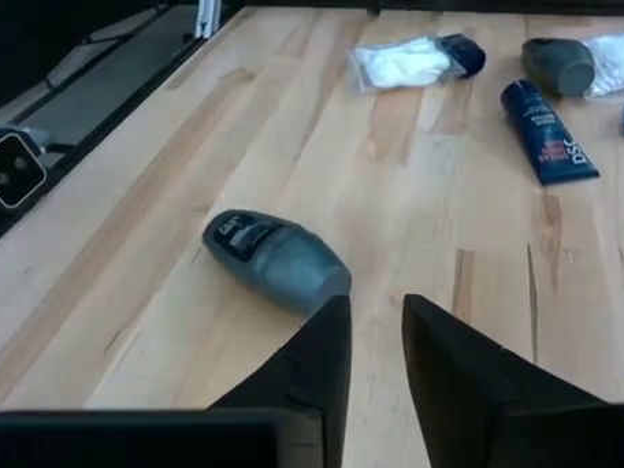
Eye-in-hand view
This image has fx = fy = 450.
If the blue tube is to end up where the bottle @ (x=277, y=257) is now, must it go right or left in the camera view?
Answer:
Left
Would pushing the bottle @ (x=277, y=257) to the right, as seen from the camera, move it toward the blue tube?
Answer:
Yes
